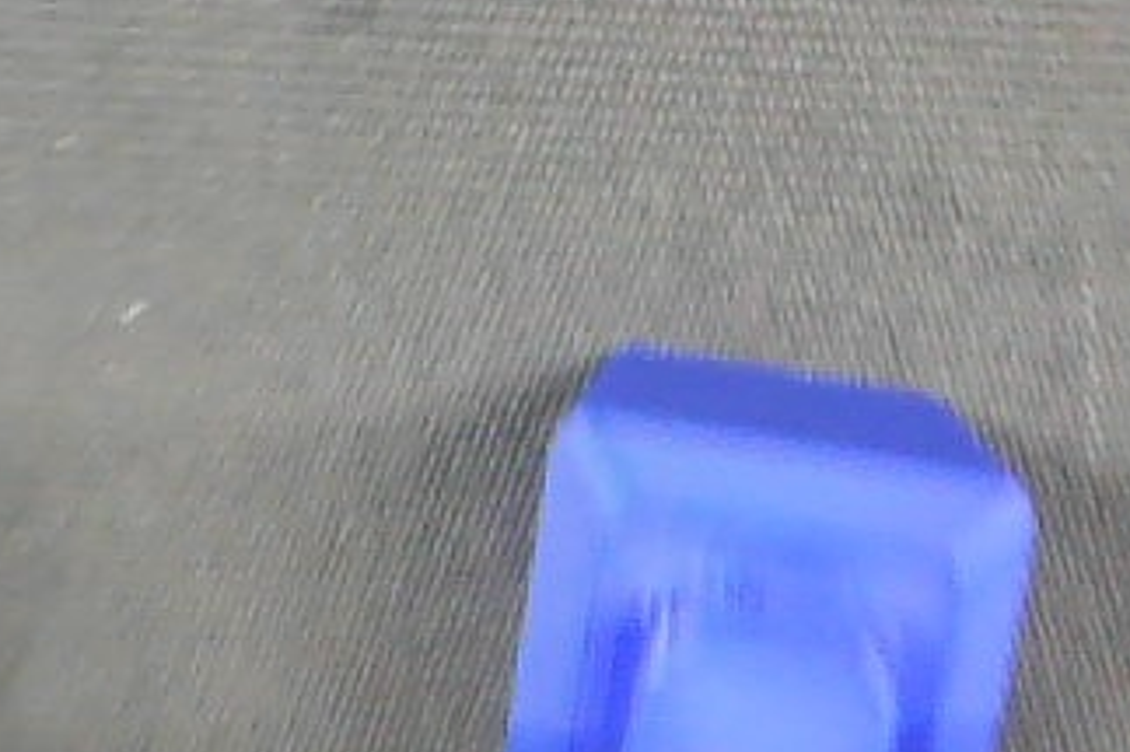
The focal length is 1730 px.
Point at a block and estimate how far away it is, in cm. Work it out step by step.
Location: (778, 582)
Endpoints: (530, 608), (1009, 693)
Size in pixels = √((1009 − 530)² + (693 − 608)²) = 486 px
True size ≈ 4.4 cm
Depth = focal length × true size ÷ size in pixels = 1730 × 4.4 ÷ 486 = 15.7 cm
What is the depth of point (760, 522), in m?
0.155
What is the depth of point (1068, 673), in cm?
22.9
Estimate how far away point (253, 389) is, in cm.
22.8
